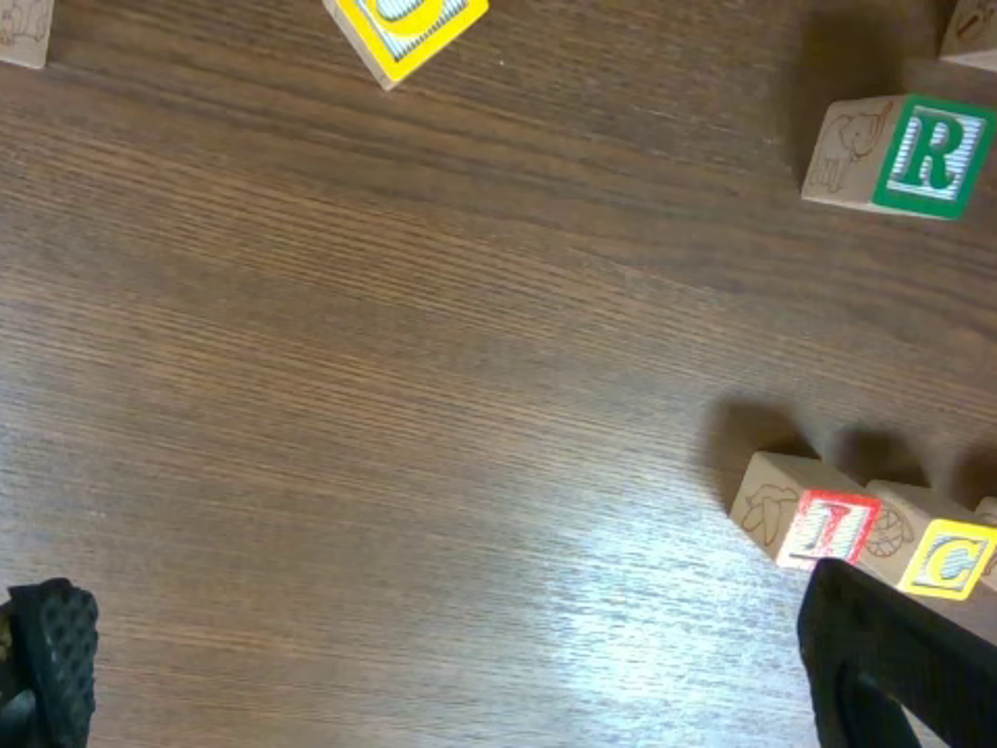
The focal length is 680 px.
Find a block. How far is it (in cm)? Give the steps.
Pixel: (904, 144)
Edges: (889, 213), (911, 94)
Size in the image = √((911 − 889)² + (213 − 94)²) = 121 px
Actual size ≈ 3.2 cm
Depth = focal length × actual size / size in the image = 680 × 3.2 / 121 = 18.0 cm
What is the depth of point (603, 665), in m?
0.27
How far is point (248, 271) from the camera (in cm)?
20.7
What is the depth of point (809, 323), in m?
0.23
